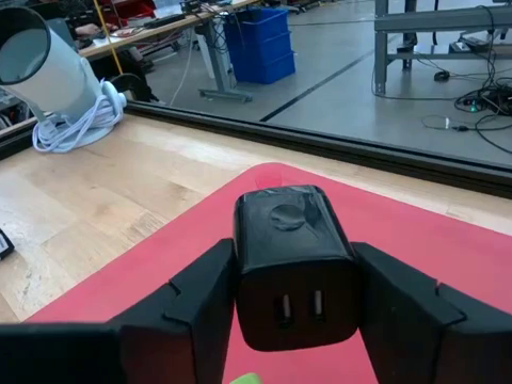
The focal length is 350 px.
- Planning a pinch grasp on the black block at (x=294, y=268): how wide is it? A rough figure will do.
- 3 centimetres
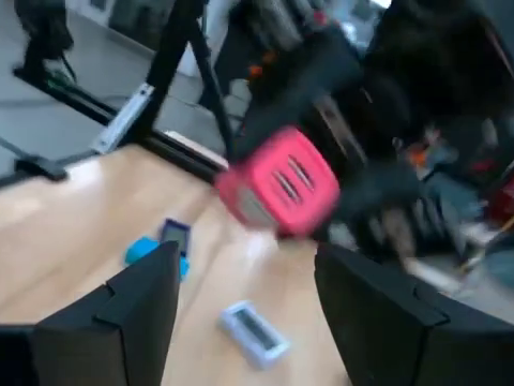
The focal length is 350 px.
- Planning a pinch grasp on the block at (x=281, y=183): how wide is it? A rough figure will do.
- 4 centimetres
